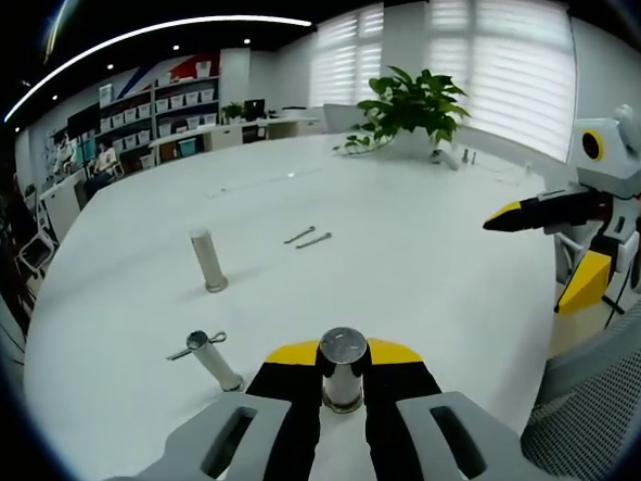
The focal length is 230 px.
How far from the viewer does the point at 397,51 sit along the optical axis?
204.1 cm

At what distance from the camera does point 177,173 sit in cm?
62.6

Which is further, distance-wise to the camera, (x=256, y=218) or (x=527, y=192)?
(x=527, y=192)

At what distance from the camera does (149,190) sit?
50.6 centimetres

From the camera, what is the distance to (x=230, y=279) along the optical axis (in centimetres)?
23.4

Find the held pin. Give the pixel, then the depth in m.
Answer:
[342,364], 0.086 m

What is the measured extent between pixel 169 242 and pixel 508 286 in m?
0.470

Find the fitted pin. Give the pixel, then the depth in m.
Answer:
[216, 362], 0.111 m

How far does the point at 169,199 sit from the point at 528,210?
0.618 meters

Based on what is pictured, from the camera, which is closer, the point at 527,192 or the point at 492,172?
the point at 527,192

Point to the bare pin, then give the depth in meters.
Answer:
(206, 260), 0.198 meters

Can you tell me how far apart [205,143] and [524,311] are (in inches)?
148.48

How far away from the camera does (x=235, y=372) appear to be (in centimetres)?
14.6

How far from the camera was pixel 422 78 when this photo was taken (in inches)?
24.63

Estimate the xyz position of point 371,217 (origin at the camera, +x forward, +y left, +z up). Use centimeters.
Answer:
(35.4, -8.0, 3.6)

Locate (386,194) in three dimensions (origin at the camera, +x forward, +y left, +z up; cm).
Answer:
(44.2, -13.2, 9.2)

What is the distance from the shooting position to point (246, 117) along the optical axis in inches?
121.62

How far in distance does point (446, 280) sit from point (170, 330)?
293 millimetres

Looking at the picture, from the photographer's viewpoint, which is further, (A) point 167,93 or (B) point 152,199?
(A) point 167,93

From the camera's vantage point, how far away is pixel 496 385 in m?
0.117
